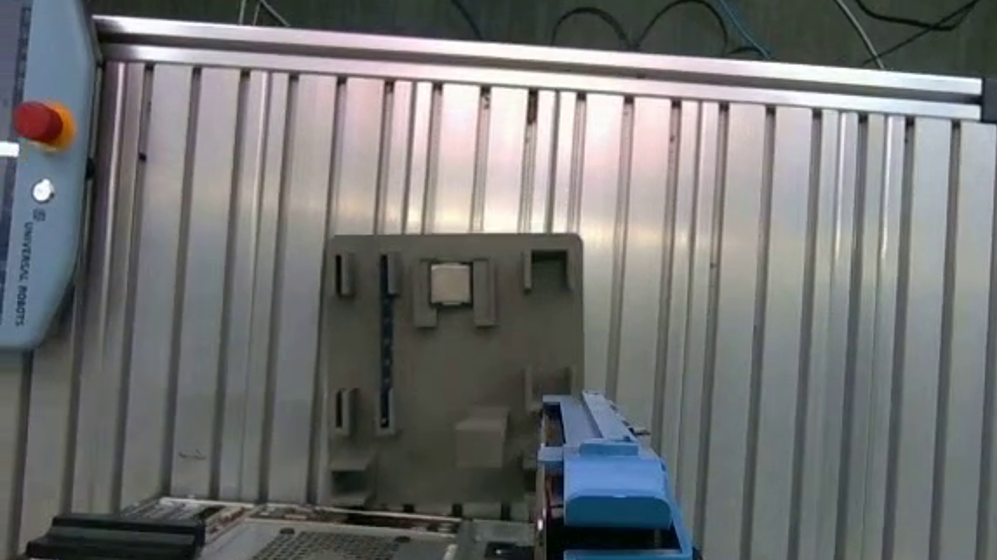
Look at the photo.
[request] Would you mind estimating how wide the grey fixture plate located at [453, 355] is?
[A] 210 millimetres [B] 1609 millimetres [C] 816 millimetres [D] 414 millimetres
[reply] [A]
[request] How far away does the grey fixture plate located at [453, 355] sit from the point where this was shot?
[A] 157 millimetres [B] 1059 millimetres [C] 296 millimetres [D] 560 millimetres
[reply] [D]
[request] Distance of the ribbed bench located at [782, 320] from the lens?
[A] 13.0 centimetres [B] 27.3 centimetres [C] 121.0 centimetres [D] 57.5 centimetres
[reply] [D]
